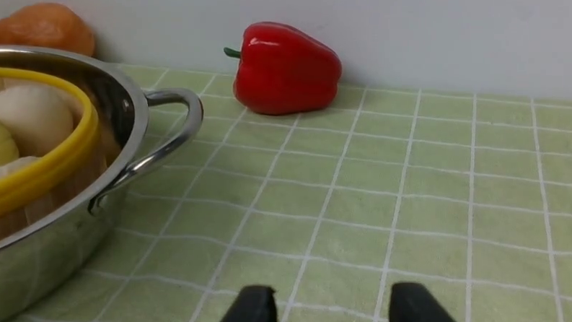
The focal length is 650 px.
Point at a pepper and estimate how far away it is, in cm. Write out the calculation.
Location: (289, 68)
Endpoints: (236, 73), (339, 59)
Size in pixels = √((339 - 236)² + (73 - 59)²) = 104 px
Physical size ≈ 8.8 cm
Depth = focal length × physical size / size in pixels = 650 × 8.8 / 104 = 55.0 cm
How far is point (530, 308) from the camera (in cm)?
36.3
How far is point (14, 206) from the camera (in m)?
0.324
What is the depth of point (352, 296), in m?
0.372
